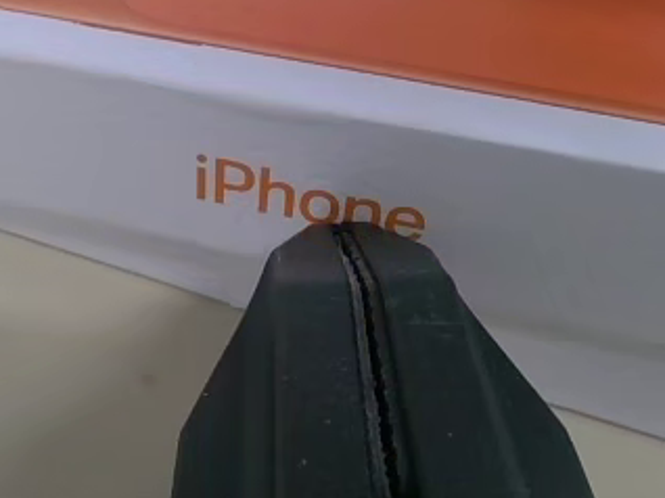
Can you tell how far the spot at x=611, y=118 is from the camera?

9.6 centimetres

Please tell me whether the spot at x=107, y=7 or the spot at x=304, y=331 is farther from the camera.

the spot at x=107, y=7

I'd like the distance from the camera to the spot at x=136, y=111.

9.8 centimetres

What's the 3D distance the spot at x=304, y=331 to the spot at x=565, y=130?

4.2 centimetres

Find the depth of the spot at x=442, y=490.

5.9 centimetres

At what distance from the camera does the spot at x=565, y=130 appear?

9.3 centimetres

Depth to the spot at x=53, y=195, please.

11.1 centimetres

